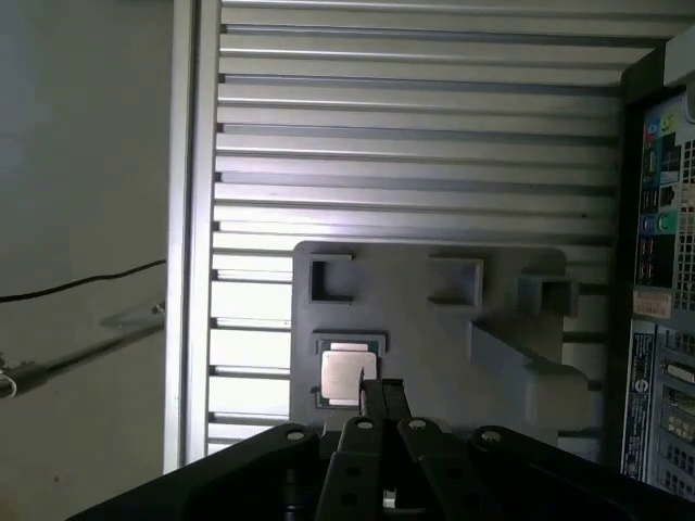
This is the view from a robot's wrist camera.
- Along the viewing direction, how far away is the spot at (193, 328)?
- about 353 millimeters
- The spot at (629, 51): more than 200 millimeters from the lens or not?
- yep
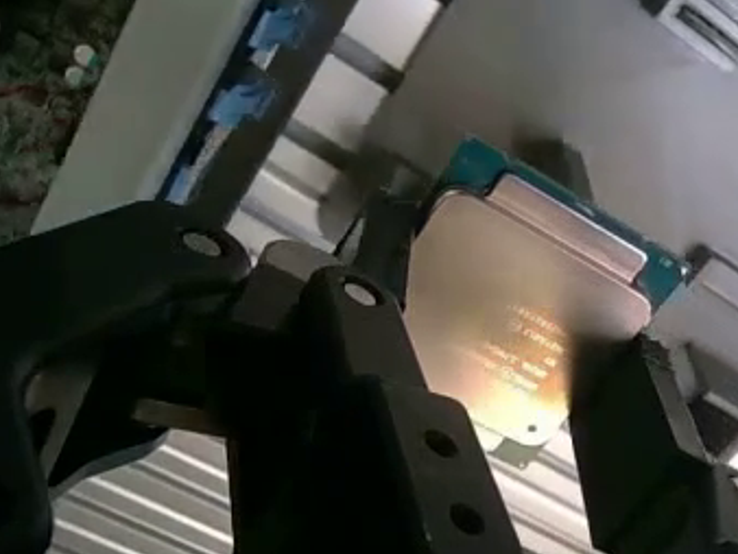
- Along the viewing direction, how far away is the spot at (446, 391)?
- about 147 millimeters
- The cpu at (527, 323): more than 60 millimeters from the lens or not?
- yep
